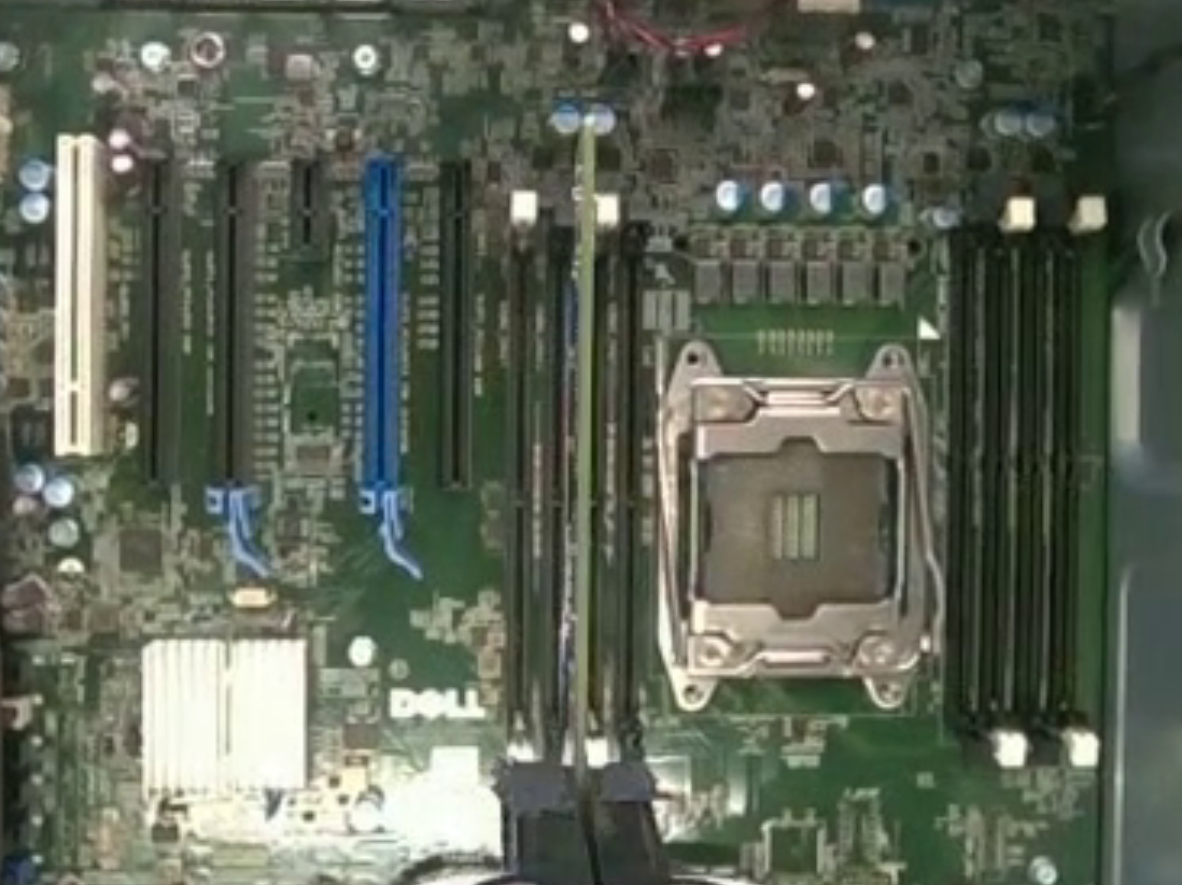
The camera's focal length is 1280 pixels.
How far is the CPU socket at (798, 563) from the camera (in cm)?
35.8
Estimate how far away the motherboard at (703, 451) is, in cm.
35.8
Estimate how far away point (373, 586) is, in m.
0.357
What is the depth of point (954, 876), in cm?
36.4
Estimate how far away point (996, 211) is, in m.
0.348
